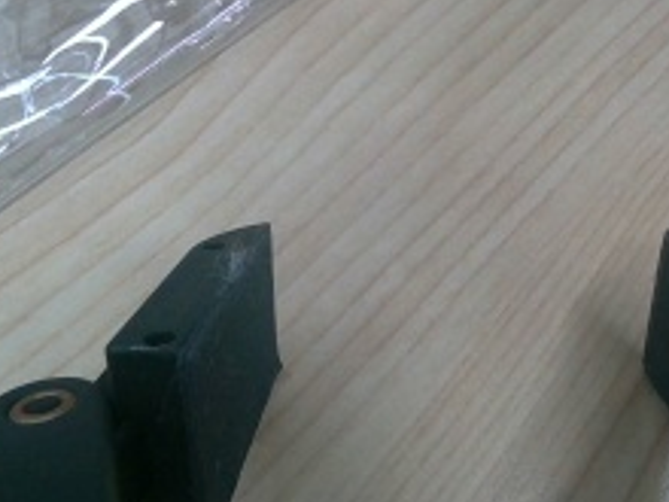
**From the camera, how far is point x=98, y=269, in centimeters?**
12.0

**nearer the camera? point x=120, y=89 or point x=232, y=451**
point x=232, y=451

**By how much does the camera's distance to point x=503, y=317 exceed its distance to point x=217, y=351, in centimeters?**
3.6

**Find the distance between point x=491, y=397 and the camera. Answer in centimeters.**
10.2

**If I'm looking through this camera, how far away is point x=107, y=129, in centimeters?**
13.6

